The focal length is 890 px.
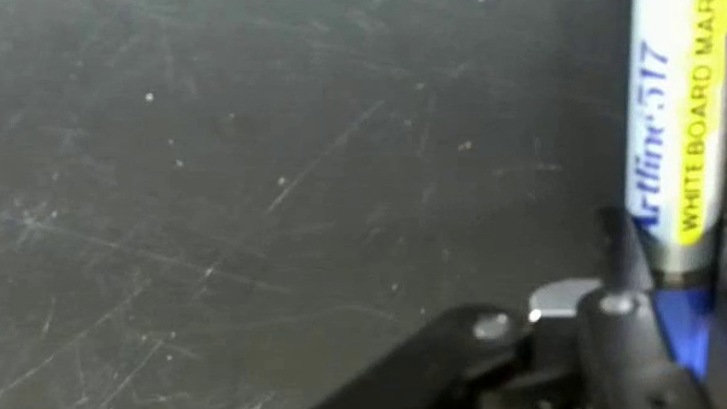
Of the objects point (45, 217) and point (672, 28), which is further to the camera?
point (45, 217)

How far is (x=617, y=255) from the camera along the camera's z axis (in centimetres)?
14.3

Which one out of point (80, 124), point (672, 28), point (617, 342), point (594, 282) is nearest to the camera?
point (617, 342)

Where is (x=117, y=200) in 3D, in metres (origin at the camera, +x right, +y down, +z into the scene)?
(-0.048, -0.001, 0.190)

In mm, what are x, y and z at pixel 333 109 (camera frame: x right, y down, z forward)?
(-5, -19, 175)

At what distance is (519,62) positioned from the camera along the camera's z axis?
0.165 meters

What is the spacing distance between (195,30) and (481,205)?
64 mm

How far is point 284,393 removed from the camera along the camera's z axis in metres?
0.205

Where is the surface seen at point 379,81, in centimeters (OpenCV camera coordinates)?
(0.3, -2.4, 17.1)

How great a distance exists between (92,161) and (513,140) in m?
0.083

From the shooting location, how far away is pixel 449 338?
11.8cm

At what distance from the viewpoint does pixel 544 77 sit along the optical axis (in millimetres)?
165

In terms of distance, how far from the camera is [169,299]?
19.9cm

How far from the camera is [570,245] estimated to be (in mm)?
179

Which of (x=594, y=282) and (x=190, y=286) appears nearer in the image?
(x=594, y=282)

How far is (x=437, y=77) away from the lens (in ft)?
0.553

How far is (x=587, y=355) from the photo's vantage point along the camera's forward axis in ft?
0.363

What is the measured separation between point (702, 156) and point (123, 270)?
0.120 metres

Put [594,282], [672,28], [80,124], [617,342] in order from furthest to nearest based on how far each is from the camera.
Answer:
[80,124] > [594,282] > [672,28] > [617,342]

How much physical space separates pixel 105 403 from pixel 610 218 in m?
0.123

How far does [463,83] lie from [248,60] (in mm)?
41

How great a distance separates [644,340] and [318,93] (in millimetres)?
86
